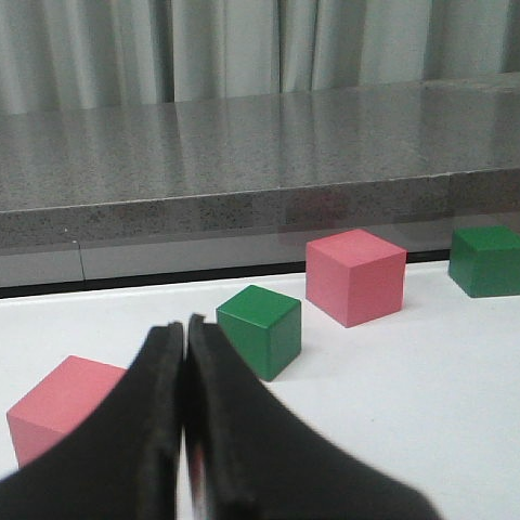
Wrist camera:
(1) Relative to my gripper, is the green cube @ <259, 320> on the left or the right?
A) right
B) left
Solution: A)
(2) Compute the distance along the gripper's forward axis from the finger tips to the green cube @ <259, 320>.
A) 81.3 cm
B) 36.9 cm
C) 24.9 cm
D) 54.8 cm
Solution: C)
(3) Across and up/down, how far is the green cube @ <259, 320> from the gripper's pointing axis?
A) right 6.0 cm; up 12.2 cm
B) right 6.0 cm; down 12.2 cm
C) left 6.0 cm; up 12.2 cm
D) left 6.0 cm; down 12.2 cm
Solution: B)
